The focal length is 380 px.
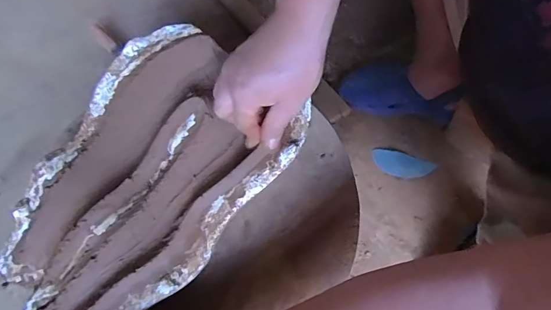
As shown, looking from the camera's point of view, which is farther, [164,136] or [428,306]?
[164,136]

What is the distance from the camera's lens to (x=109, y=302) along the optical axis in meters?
0.367

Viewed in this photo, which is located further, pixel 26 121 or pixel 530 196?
pixel 26 121

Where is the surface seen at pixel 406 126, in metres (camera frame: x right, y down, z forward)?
(0.258, -0.057, 0.745)

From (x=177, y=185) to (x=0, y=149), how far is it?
2.063 ft

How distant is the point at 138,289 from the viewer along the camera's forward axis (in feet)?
1.236

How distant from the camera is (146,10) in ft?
3.083

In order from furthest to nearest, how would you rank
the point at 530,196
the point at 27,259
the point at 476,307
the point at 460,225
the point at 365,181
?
the point at 365,181 → the point at 460,225 → the point at 27,259 → the point at 530,196 → the point at 476,307

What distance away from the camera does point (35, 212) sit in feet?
1.329

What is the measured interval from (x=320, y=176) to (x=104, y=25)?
2.360ft

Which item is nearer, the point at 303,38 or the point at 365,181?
the point at 303,38

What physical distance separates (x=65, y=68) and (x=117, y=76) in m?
0.572

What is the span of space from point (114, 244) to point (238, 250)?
12.6cm

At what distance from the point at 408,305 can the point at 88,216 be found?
311 millimetres

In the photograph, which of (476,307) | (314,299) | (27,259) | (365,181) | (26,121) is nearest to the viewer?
(476,307)

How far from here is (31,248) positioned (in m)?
0.399

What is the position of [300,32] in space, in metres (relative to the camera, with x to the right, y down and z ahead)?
(0.022, -0.108, 0.340)

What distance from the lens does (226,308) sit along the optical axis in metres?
0.401

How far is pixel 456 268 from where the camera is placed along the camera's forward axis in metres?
0.246

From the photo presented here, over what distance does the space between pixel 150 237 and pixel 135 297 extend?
0.198 ft

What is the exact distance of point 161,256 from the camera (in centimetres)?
38.4

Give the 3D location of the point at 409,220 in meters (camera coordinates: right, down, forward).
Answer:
(0.245, 0.120, 0.688)

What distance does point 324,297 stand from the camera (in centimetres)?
30.9
